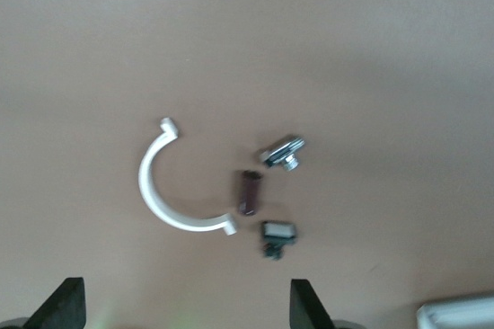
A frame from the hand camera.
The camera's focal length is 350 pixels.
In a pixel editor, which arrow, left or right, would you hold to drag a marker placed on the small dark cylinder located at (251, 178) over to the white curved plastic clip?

left

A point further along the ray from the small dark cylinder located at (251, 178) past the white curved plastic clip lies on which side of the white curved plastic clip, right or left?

left

